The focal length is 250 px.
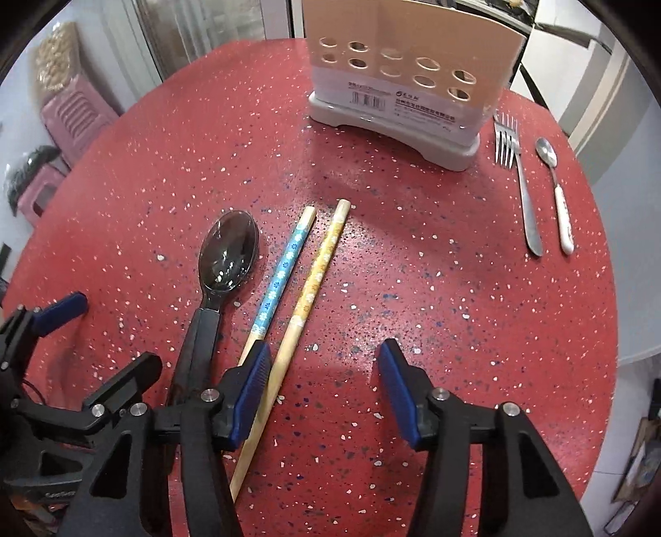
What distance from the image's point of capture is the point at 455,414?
0.063 meters

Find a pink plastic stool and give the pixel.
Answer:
(74, 116)

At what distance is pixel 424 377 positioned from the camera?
85 millimetres

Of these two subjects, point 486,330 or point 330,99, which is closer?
point 486,330

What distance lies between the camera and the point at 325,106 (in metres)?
0.178

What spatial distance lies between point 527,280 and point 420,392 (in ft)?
0.426

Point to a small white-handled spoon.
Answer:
(556,186)

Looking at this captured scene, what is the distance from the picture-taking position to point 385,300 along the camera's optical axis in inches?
5.32

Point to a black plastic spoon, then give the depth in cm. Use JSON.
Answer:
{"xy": [225, 258], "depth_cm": 13.3}

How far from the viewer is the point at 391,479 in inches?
3.88

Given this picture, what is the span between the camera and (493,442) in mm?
56

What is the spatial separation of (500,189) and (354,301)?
0.534 feet

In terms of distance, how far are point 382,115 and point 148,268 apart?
0.208 metres

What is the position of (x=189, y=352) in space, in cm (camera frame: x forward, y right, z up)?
(12.0, -7.2, -3.8)

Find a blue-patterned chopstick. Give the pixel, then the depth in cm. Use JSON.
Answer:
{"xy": [283, 273], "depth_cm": 13.5}

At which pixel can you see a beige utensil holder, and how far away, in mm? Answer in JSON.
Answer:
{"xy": [405, 70], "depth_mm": 117}

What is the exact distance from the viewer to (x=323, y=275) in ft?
0.456

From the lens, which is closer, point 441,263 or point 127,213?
point 441,263

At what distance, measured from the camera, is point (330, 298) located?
0.449ft

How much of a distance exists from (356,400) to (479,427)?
0.218 ft

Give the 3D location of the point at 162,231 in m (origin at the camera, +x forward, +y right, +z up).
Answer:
(0.159, -0.120, 0.038)

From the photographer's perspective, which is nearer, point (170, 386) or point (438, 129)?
point (170, 386)

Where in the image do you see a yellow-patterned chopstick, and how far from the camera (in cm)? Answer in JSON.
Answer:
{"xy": [318, 269], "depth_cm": 13.8}
